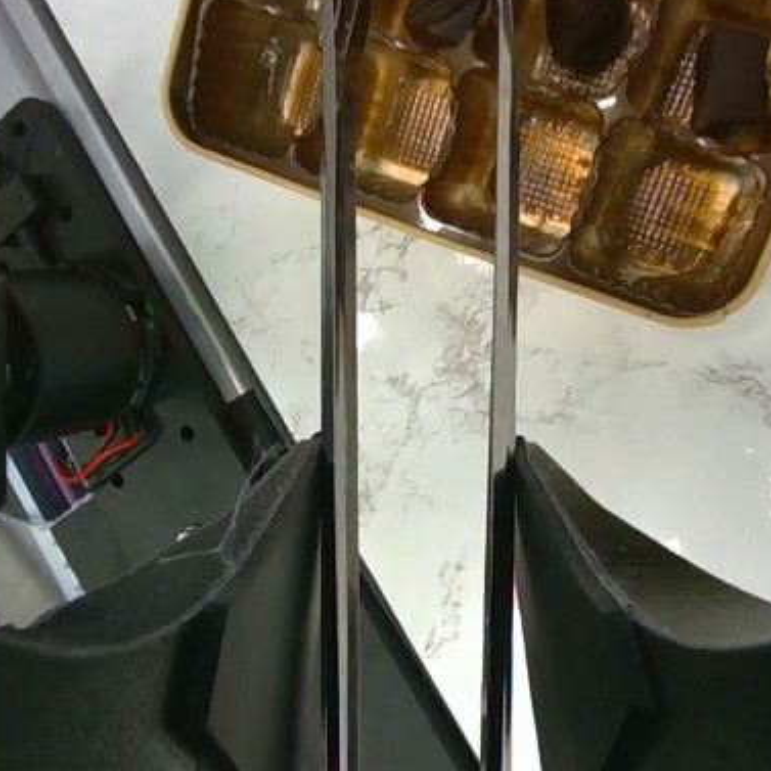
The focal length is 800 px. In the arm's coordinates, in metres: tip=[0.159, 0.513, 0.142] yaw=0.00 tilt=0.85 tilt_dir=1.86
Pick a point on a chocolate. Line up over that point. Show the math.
Chocolate: at (587, 15)
Going straight down, the gripper lands at: (542, 388)
Offset right in the picture ≈ 0.020 m
Offset up in the picture ≈ 0.108 m
Picture right, in the arm's axes = (cos(yaw), sin(yaw)) = (cos(0.00), sin(0.00)) = (1.000, 0.000)
Picture up, in the arm's axes = (-sin(yaw), cos(yaw)) = (0.000, 1.000)
Move = offset right × picture right + offset up × picture up = 0.020 × (1.000, 0.000) + 0.108 × (0.000, 1.000) = (0.020, 0.108) m
Target = tip + move = (0.159, 0.513) + (0.020, 0.108) = (0.179, 0.621) m
Length of the move = √(0.020² + 0.108²) = 0.110 m
Lined up to begin with (within 0.02 m)? 0.110 ≥ 0.02, so no
